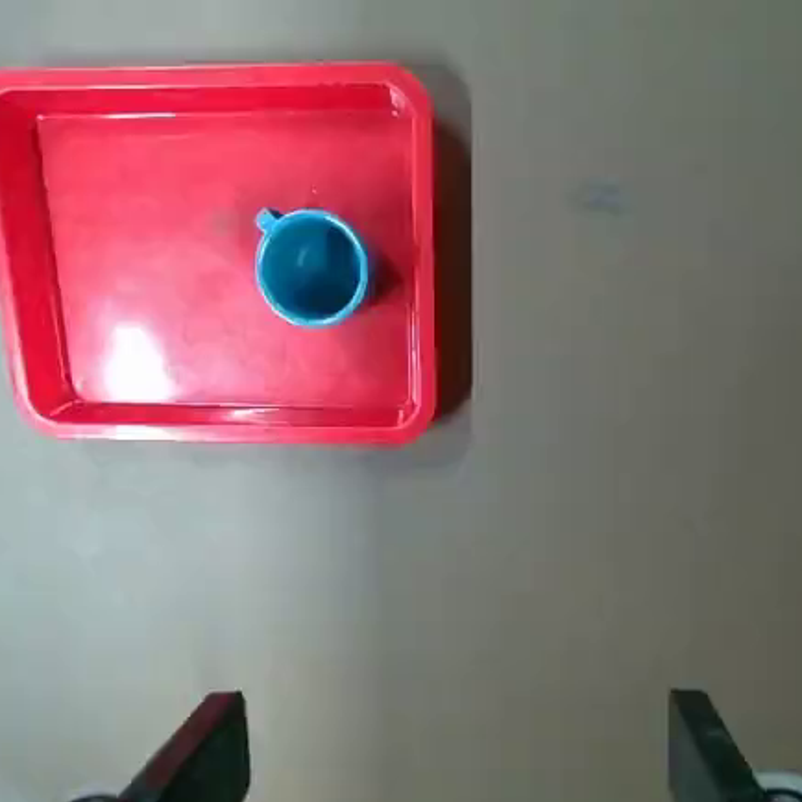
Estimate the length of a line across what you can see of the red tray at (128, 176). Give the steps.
True size: about 26.1 cm
Edges: (200, 68), (206, 439)
Size in pixels = sqrt((206 - 200)^2 + (439 - 68)^2) = 371 px
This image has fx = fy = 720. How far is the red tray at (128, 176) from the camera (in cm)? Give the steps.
Distance from the camera = focal length * true size / size in pixels = 720 * 26.1 / 371 = 50.7 cm
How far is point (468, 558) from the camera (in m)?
0.586
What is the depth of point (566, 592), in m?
0.587
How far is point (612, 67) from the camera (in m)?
0.494
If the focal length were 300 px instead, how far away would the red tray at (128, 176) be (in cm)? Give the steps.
Distance from the camera = focal length * true size / size in pixels = 300 * 26.1 / 371 = 21.1 cm
